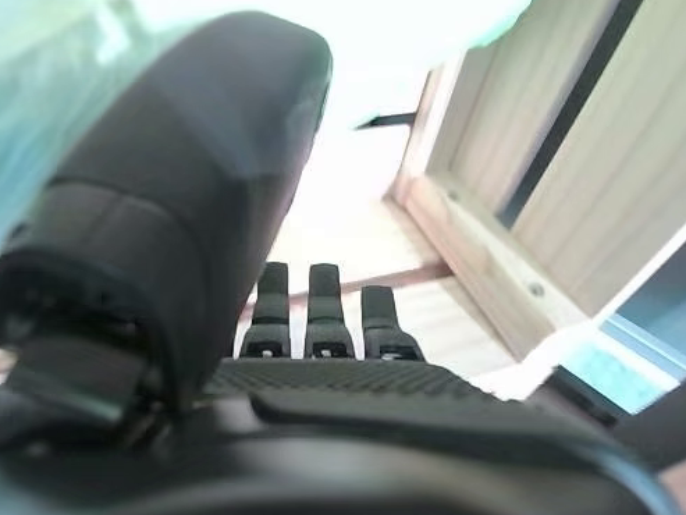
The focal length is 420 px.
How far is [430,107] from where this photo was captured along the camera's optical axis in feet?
0.786

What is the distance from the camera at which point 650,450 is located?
242 millimetres

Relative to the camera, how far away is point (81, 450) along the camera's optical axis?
4.6 cm

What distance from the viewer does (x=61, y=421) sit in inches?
1.73

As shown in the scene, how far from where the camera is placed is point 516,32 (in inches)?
8.04

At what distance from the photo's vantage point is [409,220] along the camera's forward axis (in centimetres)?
28.0

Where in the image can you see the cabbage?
(4,59)

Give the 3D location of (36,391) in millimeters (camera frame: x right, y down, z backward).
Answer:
(-33, 15, -43)

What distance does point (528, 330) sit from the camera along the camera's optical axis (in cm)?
23.5

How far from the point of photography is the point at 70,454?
0.150ft
